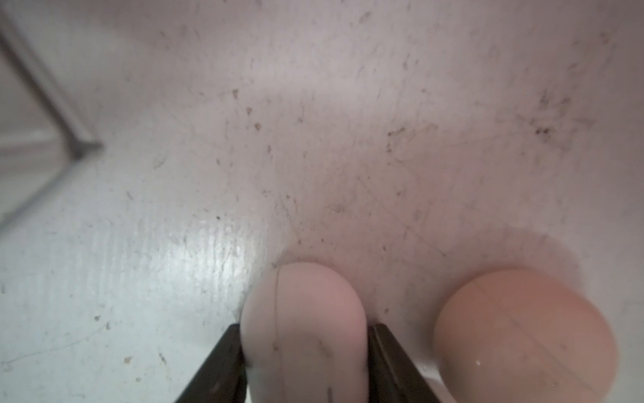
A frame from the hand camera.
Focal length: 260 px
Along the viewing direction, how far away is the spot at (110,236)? roughly 3.5 in
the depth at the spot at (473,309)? roughly 3.1 in
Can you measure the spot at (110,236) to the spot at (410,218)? roughly 4.2 in
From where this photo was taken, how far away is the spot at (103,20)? roughly 2.8 in
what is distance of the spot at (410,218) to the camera roughly 3.4 in
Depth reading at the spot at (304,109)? roughly 3.1 in
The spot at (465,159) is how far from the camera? roughly 3.2 in
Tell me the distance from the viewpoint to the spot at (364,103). roughly 3.1 in
